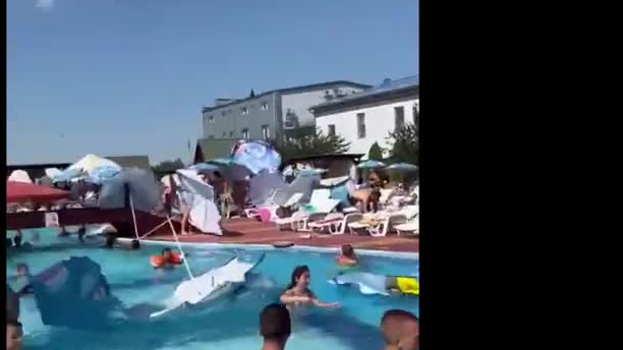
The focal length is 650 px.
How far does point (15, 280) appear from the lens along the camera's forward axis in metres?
6.22

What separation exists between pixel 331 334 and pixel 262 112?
1787 centimetres

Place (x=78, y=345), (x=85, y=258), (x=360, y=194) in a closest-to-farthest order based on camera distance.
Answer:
(x=78, y=345)
(x=85, y=258)
(x=360, y=194)

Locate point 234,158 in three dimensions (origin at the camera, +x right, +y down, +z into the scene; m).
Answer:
(-1.57, -0.35, 13.31)

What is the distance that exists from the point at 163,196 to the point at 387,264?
520 centimetres

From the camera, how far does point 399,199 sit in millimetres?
11581

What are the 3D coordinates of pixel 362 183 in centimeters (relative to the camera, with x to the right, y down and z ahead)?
(105, 18, 1372)

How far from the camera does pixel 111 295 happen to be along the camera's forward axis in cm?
726

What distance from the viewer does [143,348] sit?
6193 mm

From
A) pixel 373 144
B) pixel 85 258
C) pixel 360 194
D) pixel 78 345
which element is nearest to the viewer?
pixel 78 345

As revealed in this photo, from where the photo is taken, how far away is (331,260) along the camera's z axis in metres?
8.30

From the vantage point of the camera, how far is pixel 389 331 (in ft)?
9.18

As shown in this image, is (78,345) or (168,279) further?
(168,279)

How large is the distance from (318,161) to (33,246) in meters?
8.25

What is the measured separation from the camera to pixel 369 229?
388 inches

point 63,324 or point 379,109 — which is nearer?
point 63,324

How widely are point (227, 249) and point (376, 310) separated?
2744 millimetres

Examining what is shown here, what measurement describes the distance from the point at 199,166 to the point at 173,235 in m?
3.04

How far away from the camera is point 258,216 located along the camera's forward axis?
12.5 meters

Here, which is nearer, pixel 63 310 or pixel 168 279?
pixel 63 310

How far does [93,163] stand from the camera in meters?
11.2

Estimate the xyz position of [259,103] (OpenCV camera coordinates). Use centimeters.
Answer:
(-192, -265, 2390)

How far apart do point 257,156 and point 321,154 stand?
18.7 feet
